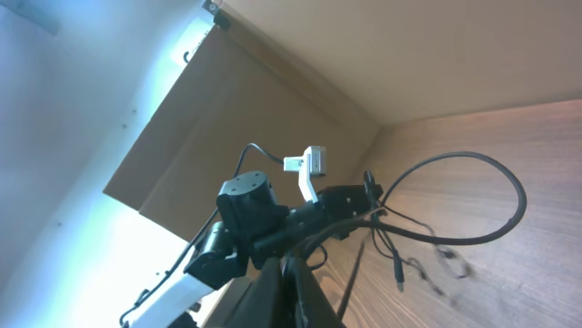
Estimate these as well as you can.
range to the point at x=225, y=112 (millimetres): 1076
nearer to lens (the point at x=340, y=249 / the point at x=476, y=124): point at x=476, y=124
the point at x=476, y=124–the point at x=317, y=112 distance (millimetres): 542
farther from lens, the point at x=514, y=155 or the point at x=49, y=271: point at x=49, y=271
line length the point at x=564, y=78 to the point at x=225, y=112 (millimetres): 919
